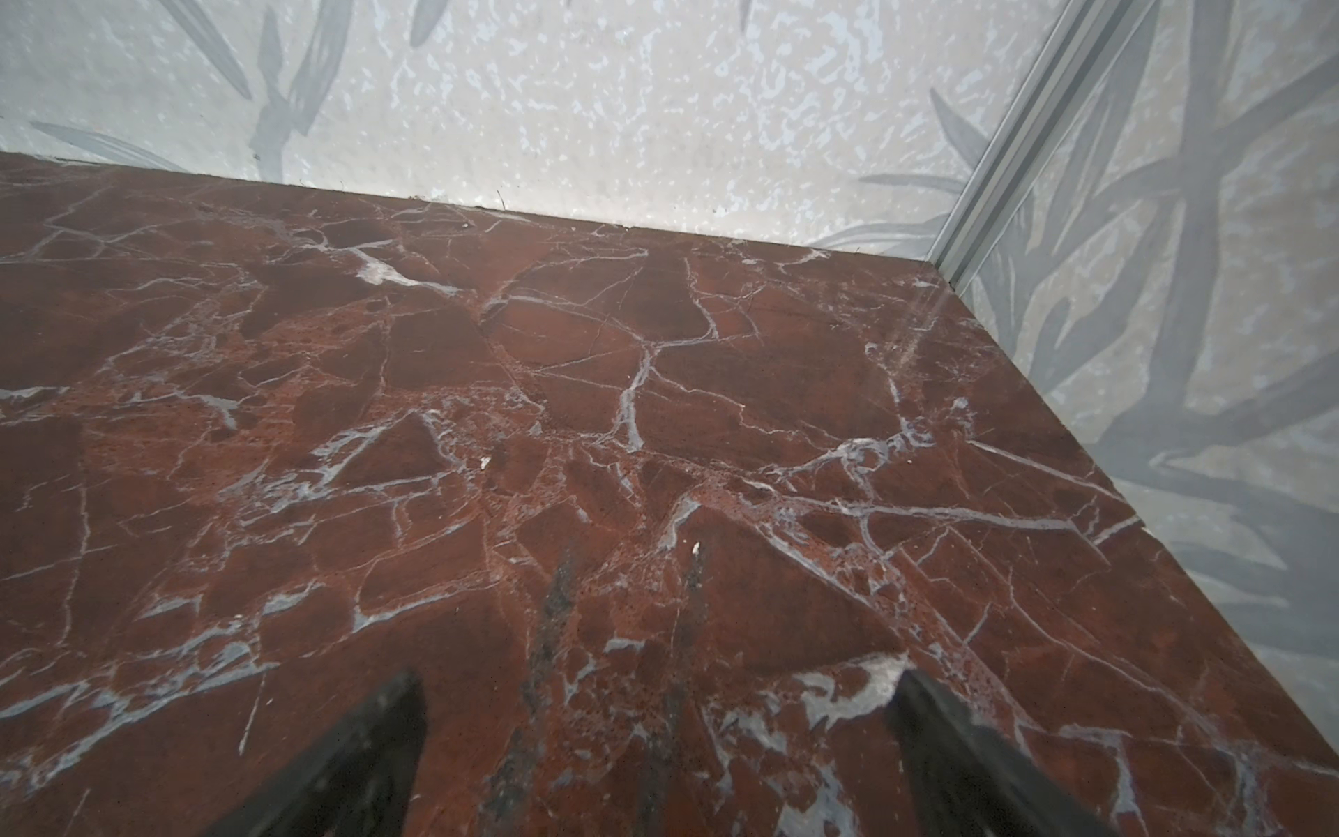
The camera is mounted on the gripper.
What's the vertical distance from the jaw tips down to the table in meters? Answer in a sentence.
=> I'd estimate 0.076 meters.
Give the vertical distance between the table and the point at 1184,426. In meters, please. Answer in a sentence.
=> Its height is 0.019 meters.
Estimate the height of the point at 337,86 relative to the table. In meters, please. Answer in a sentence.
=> Its height is 0.054 meters.
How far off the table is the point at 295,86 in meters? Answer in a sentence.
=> Its height is 0.051 meters.
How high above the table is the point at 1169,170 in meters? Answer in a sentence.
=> It's 0.111 meters up.
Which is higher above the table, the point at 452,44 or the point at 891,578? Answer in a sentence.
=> The point at 452,44 is higher.
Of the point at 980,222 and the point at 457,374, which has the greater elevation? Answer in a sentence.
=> The point at 980,222 is higher.
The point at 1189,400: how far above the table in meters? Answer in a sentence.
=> Its height is 0.030 meters.
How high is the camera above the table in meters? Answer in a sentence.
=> The camera is at 0.178 meters.
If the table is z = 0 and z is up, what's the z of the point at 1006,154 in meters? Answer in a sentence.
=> It's 0.082 meters up.
